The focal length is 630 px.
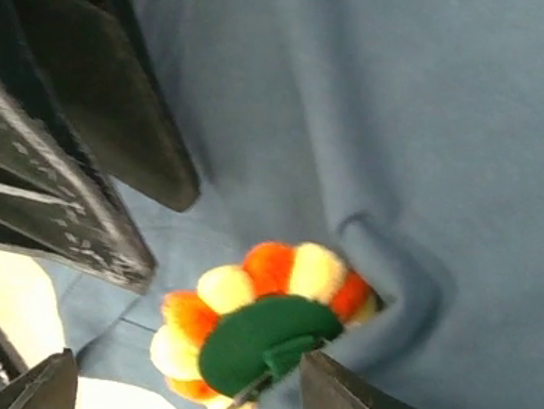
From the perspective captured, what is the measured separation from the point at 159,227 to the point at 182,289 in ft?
0.085

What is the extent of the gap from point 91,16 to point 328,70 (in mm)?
68

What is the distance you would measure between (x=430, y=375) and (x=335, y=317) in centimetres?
3.3

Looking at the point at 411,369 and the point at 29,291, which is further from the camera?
the point at 29,291

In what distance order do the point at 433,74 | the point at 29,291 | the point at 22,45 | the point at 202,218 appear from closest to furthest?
the point at 22,45
the point at 433,74
the point at 202,218
the point at 29,291

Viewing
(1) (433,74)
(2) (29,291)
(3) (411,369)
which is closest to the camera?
(1) (433,74)

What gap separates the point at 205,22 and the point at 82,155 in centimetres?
7.5

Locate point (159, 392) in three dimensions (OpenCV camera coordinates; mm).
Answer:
(-49, 81, 267)

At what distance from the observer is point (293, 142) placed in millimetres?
195

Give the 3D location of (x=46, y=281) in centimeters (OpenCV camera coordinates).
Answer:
(-11.5, 3.9, 30.9)

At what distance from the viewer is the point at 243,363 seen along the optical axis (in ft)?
0.568

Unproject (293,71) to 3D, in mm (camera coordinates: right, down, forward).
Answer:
(6, -39, 188)

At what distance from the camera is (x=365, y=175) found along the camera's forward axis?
0.598 feet

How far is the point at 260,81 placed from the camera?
196 millimetres

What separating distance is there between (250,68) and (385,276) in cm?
7.6

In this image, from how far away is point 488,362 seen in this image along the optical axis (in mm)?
173

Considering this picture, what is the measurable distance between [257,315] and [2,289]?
23.1 cm

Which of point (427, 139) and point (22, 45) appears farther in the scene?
point (427, 139)

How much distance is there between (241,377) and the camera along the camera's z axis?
6.88 inches

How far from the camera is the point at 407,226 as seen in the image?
0.584ft

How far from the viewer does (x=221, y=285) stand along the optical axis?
172mm

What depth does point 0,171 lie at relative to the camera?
156 millimetres

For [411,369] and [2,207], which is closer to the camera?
[2,207]
